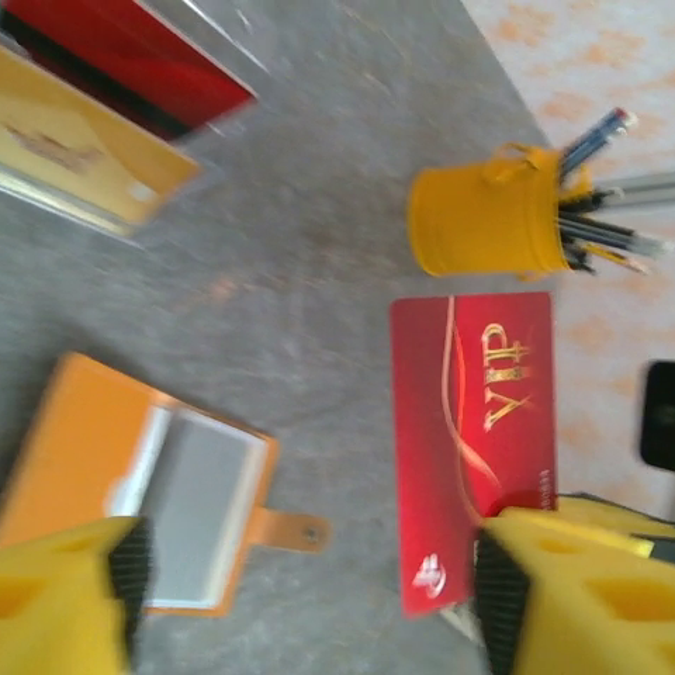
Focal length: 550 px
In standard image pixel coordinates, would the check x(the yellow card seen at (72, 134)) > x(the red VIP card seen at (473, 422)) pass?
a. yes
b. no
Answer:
b.
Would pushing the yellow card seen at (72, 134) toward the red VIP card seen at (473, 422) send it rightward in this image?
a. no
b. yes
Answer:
b.
